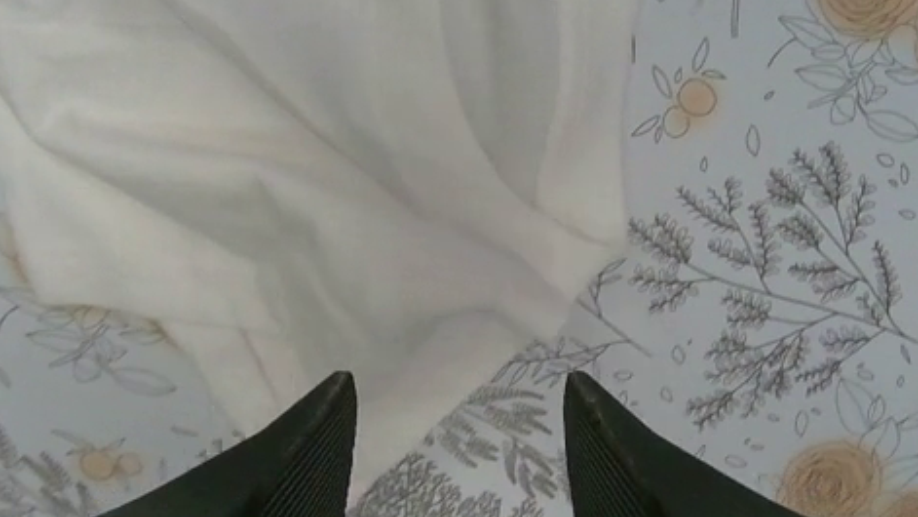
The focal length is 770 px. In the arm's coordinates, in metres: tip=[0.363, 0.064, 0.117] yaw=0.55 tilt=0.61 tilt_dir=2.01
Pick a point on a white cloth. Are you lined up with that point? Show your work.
White cloth: at (289, 119)
Spot straight below the gripper: (435, 263)
Gap right in the picture ≈ -0.044 m
Gap up in the picture ≈ 0.046 m
Picture right, in the arm's axes = (cos(yaw), sin(yaw)) = (cos(0.55), sin(0.55)) = (0.853, 0.523)
Picture up, in the arm's axes = (-sin(yaw), cos(yaw)) = (-0.523, 0.853)
Move = gap right · picture right + gap up · picture up = -0.044 · (0.853, 0.523) + 0.046 · (-0.523, 0.853) = (-0.062, 0.016) m
Goal = tip + move = (0.363, 0.064) + (-0.062, 0.016) = (0.301, 0.080) m
Distance to move = √((-0.062)² + 0.016²) = 0.064 m
Lined up (within 0.02 m)? 0.064 ≥ 0.02, so no
